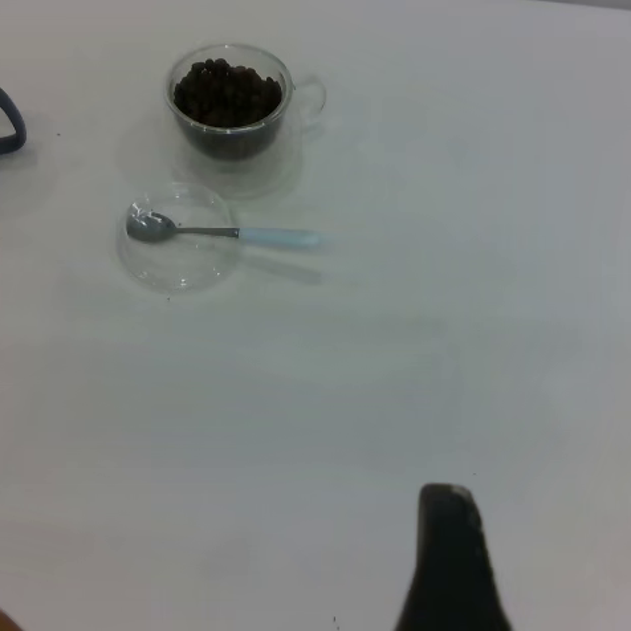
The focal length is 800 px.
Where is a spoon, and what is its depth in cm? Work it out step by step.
Pixel: (149, 227)
Edge pixels: (126, 225), (317, 234)
Span in pixels = √((317 - 126)² + (234 - 225)²) = 191 px
Real span ≈ 13.5 cm
Distance = focal length × real span / span in pixels = 800 × 13.5 / 191 = 56.5 cm
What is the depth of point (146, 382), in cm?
50.8
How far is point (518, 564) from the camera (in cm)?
45.9
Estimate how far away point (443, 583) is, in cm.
9.6
